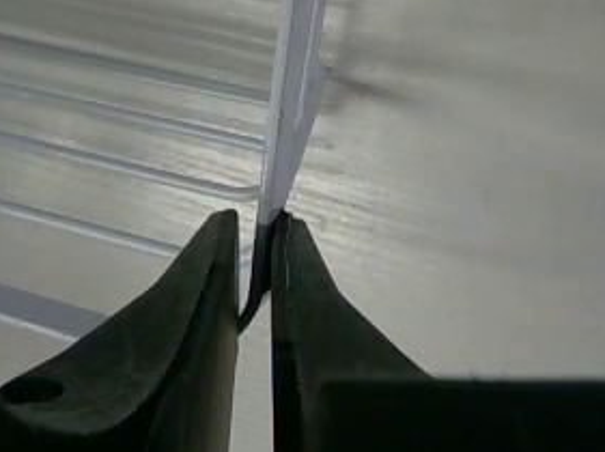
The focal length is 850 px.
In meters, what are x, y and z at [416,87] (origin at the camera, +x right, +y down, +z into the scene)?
(0.033, -0.040, 0.241)

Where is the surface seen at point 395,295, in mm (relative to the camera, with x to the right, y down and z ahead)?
(28, 21, 263)

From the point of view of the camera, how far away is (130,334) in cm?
9.4

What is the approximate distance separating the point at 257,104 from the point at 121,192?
0.186ft

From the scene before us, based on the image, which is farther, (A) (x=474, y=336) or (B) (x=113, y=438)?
(A) (x=474, y=336)

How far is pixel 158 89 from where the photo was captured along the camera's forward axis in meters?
0.263

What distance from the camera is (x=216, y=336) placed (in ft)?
0.357

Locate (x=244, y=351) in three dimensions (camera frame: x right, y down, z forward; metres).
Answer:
(-0.019, 0.041, 0.283)

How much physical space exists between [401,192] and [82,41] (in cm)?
11.1

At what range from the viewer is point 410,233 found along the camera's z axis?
255 millimetres

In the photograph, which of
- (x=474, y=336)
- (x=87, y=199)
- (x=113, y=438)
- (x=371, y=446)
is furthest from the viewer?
(x=87, y=199)

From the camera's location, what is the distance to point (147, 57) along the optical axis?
260 mm

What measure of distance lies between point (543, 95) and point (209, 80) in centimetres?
9.9

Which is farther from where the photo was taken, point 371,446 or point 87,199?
point 87,199

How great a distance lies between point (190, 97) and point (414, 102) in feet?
0.228

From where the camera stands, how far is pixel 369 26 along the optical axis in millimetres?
239

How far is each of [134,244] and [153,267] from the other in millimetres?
10

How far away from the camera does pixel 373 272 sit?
262mm

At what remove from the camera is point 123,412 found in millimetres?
69

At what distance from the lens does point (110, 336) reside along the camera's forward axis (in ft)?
0.306

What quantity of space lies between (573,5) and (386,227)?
83 mm

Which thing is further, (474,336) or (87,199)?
(87,199)

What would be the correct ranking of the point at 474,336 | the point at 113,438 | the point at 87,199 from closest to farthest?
the point at 113,438 → the point at 474,336 → the point at 87,199
